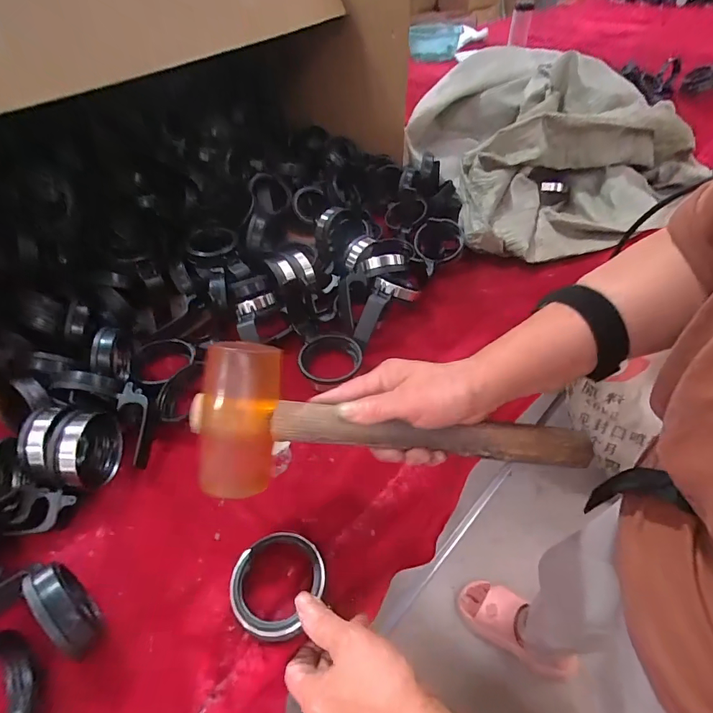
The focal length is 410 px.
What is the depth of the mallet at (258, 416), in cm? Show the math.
Edge pixels: (196, 433), (584, 435)
True size ≈ 30.3 cm
Size in pixels = √((584 − 196)² + (435 − 433)²) = 388 px
Distance = focal length × true size / size in pixels = 410 × 30.3 / 388 = 32.0 cm
